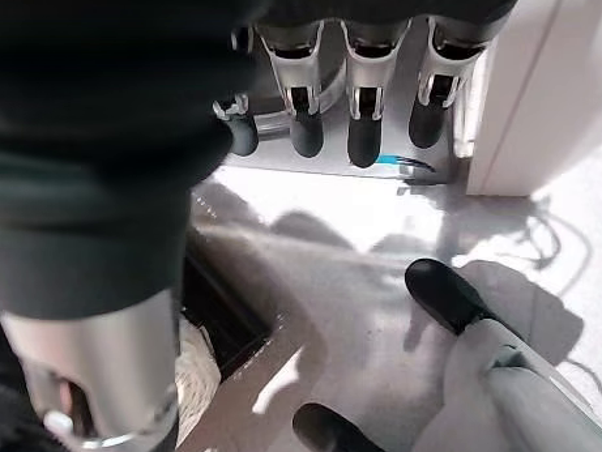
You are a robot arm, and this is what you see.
Checking the spot at (255, 183) against the spot at (491, 207), the one with less depth is the spot at (491, 207).
The distance from the camera to the spot at (141, 318) is 74 mm.
The Euclidean distance from the spot at (383, 322) to the spot at (141, 318) measures 602 mm.
Along the camera's viewing axis, the spot at (460, 252) is 622 mm out.
The camera is separated from the spot at (158, 72) by 54 mm.
